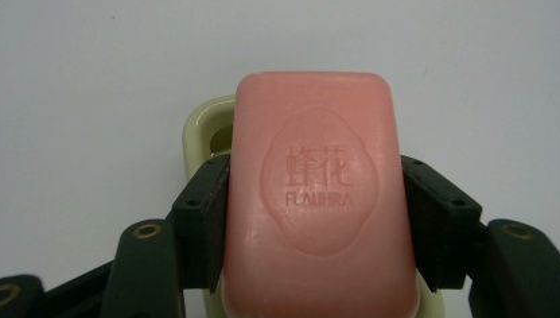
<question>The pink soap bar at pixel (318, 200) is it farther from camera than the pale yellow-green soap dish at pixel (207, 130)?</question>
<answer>No.</answer>
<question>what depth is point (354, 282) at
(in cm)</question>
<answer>It's roughly 6.7 cm from the lens.</answer>
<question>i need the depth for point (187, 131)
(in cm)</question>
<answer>I'd say 13.2 cm.</answer>
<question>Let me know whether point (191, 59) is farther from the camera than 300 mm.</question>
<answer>No.</answer>
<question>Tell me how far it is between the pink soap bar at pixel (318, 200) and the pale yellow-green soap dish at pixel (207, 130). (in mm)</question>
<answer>Somewhere around 82 mm.</answer>
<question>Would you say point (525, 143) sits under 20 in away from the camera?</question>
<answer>Yes.</answer>
